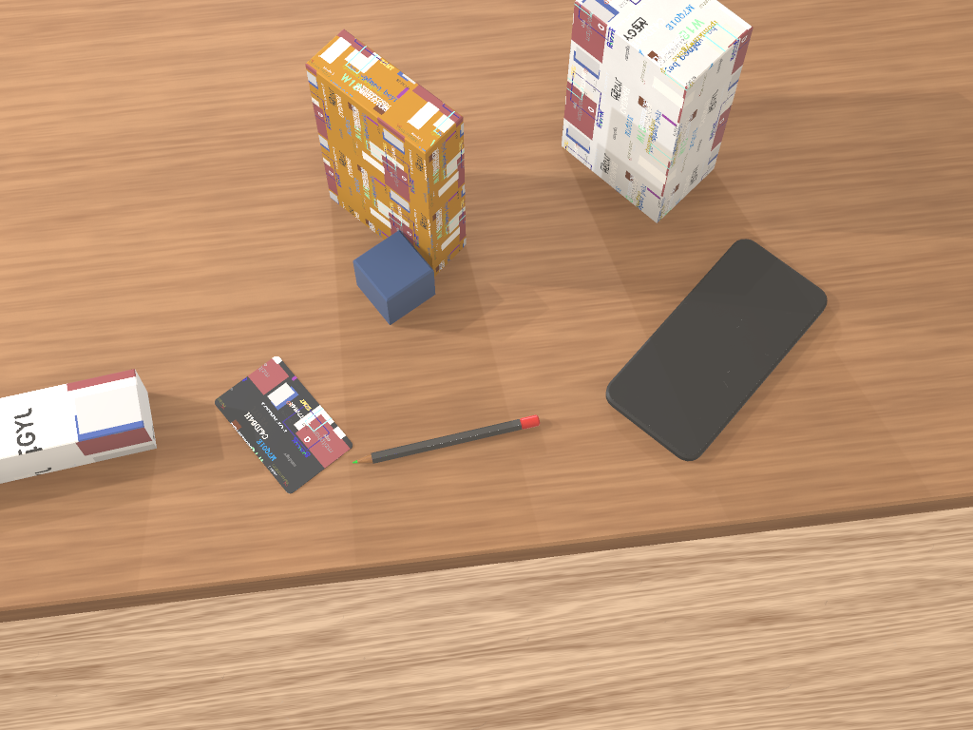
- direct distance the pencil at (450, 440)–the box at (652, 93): 0.26m
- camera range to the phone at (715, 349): 0.99m
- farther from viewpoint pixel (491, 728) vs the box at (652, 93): pixel (491, 728)
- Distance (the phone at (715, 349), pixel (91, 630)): 1.00m
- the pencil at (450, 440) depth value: 0.96m
